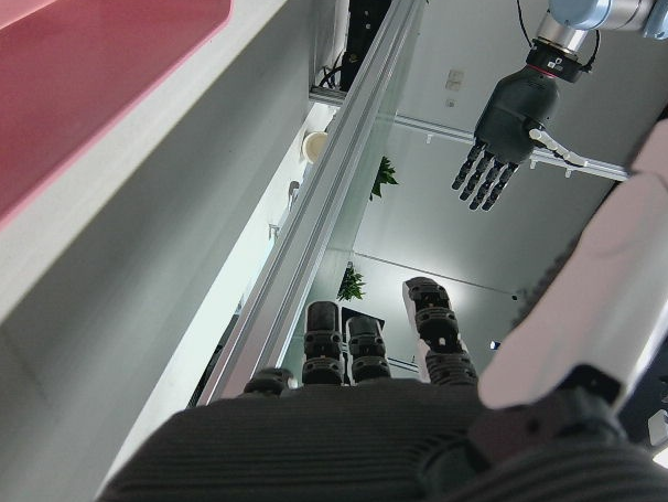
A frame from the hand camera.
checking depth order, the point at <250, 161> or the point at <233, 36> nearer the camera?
the point at <233, 36>
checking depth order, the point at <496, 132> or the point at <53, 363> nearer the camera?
the point at <53, 363>
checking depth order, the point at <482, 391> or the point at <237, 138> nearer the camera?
the point at <482, 391>
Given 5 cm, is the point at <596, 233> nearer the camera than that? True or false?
false
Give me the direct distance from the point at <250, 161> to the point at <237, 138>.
12.5 cm
